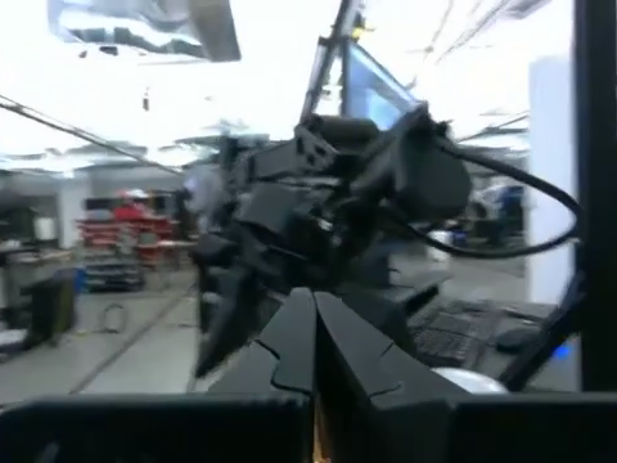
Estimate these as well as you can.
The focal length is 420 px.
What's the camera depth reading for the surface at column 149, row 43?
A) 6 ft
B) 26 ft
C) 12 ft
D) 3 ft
C
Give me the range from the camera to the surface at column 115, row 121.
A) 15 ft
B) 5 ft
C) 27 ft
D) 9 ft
A
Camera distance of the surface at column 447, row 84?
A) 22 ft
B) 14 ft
B
